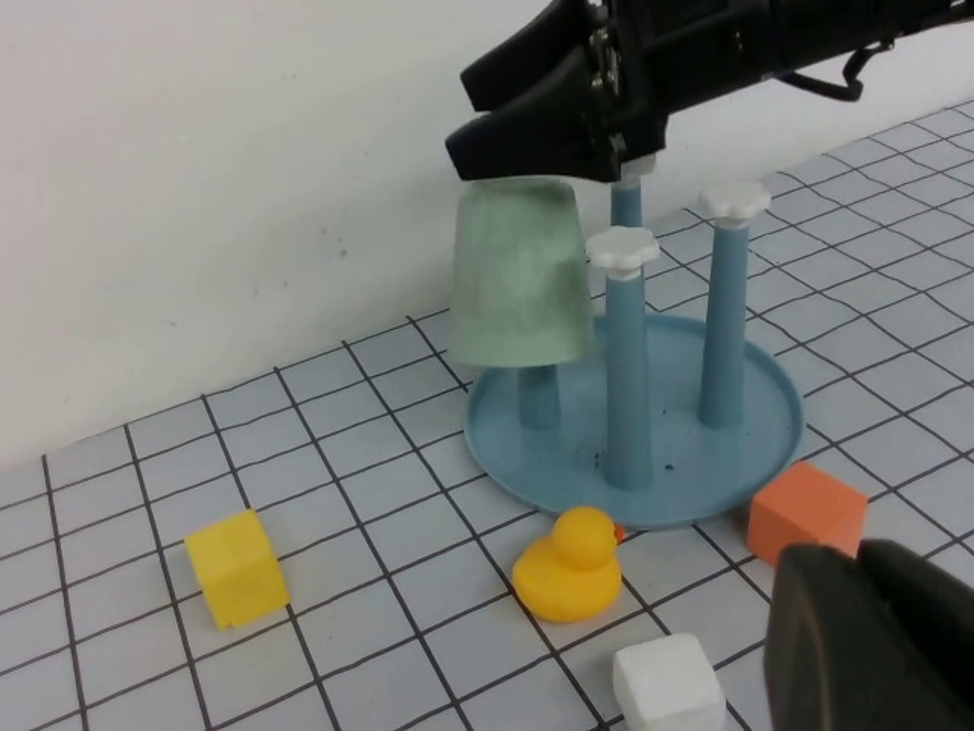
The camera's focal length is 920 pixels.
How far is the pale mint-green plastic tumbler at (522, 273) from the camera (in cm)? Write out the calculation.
Physical size: about 7.1 cm
Opposite edges: (452, 273), (586, 273)
Size in pixels = 586 - 452 = 134 px
Distance = focal length * physical size / size in pixels = 920 * 7.1 / 134 = 48.7 cm
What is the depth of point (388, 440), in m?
0.563
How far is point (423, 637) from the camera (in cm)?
43.7
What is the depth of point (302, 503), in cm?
52.4
